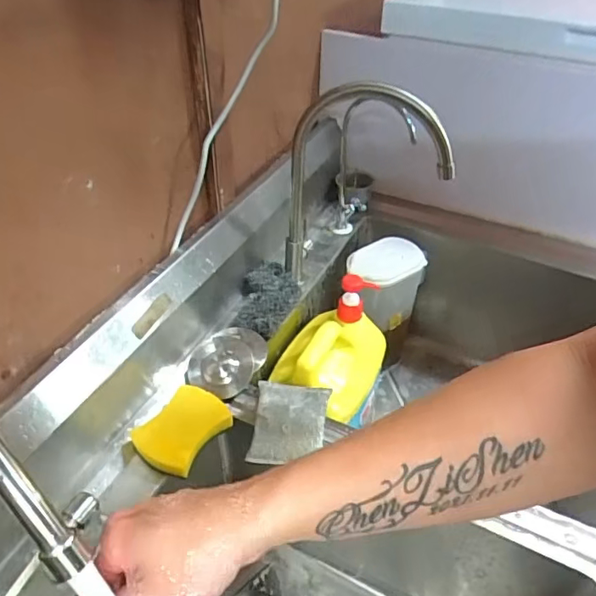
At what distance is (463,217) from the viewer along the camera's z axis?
98.7 cm

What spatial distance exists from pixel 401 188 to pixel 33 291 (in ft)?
2.280

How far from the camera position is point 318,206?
990 millimetres

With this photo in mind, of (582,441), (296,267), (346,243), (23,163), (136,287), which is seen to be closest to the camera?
(582,441)

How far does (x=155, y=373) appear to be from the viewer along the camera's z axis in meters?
0.681

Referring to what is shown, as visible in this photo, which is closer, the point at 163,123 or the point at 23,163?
the point at 23,163

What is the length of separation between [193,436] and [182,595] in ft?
0.997

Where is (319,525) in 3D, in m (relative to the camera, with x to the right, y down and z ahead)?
(0.013, 0.140, 0.332)

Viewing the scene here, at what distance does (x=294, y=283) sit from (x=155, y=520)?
51.2cm

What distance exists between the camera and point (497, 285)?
1.029m

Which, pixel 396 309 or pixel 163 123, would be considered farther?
pixel 396 309

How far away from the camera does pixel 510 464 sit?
32.8 centimetres

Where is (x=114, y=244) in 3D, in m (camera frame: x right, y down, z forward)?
(-0.212, -0.061, 0.620)

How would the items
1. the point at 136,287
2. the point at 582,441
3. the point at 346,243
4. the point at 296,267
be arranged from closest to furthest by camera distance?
the point at 582,441, the point at 136,287, the point at 296,267, the point at 346,243

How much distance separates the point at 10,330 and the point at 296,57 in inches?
24.87

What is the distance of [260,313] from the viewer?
75.1 centimetres

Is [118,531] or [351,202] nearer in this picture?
[118,531]

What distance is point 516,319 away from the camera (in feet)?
3.432

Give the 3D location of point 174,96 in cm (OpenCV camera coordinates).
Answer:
(-14.8, -24.1, 64.3)

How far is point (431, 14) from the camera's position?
0.810m

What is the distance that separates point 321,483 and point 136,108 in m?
0.467

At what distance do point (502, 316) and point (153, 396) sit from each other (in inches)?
27.38

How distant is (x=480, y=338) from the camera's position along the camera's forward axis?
3.501 ft
